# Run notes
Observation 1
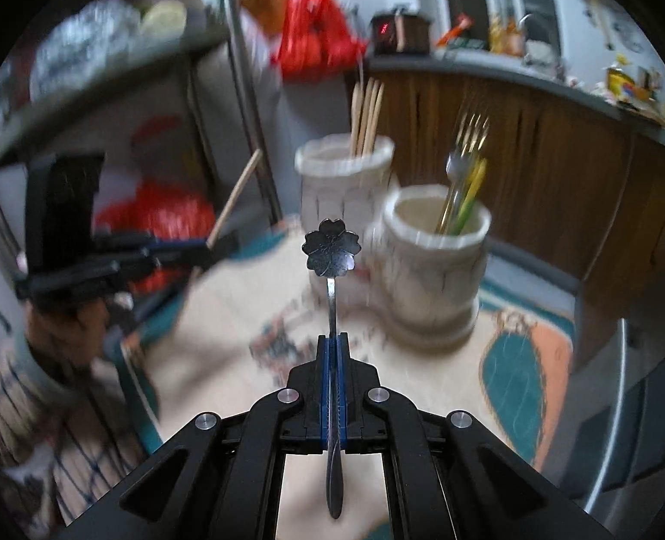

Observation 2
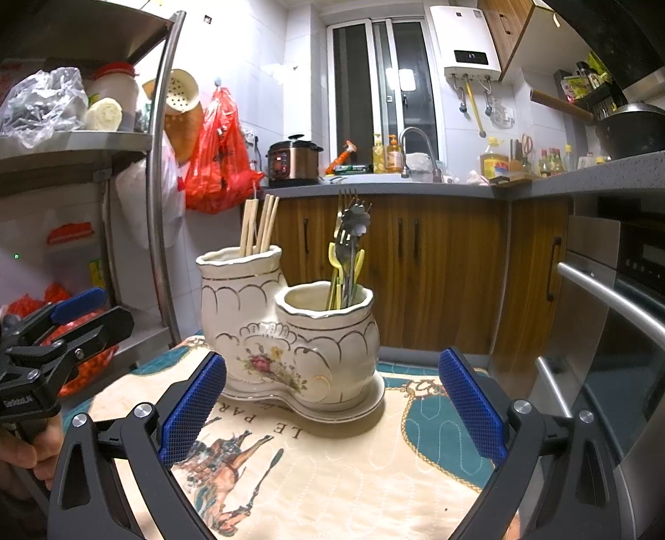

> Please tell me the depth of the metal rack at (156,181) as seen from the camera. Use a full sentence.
The estimated depth of the metal rack at (156,181) from the camera is 457 millimetres.
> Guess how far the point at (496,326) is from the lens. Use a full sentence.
The photo places the point at (496,326) at a depth of 942 millimetres.
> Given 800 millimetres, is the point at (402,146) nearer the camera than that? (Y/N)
N
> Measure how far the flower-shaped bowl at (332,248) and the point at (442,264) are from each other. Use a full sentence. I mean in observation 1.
The point at (442,264) lies at a distance from the flower-shaped bowl at (332,248) of about 86 millimetres.
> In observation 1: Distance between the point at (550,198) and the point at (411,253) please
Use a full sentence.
From the point at (550,198) to the point at (411,253) it is 931 millimetres.
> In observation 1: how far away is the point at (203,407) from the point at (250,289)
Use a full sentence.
A string stretched from the point at (250,289) to the point at (203,407) would measure 155 millimetres.
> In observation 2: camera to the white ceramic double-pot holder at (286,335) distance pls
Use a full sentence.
The depth at the white ceramic double-pot holder at (286,335) is 202 millimetres.
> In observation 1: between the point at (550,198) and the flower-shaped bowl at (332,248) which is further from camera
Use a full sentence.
Comparing how far the point at (550,198) and the flower-shaped bowl at (332,248) are from the camera, the farther is the point at (550,198).
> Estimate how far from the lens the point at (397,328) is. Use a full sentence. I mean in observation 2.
In camera coordinates, the point at (397,328) has a depth of 1110 millimetres.
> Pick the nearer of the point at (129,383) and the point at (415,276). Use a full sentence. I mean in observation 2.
Between the point at (129,383) and the point at (415,276), the one closer to the camera is the point at (129,383).
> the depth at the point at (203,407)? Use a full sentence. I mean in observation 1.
In camera coordinates, the point at (203,407) has a depth of 204 millimetres.
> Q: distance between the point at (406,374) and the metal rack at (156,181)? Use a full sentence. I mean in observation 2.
The real-world distance between the point at (406,374) and the metal rack at (156,181) is approximately 587 millimetres.
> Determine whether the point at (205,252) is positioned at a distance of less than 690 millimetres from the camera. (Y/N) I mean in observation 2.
N
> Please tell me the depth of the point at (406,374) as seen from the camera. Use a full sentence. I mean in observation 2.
The depth of the point at (406,374) is 286 millimetres.
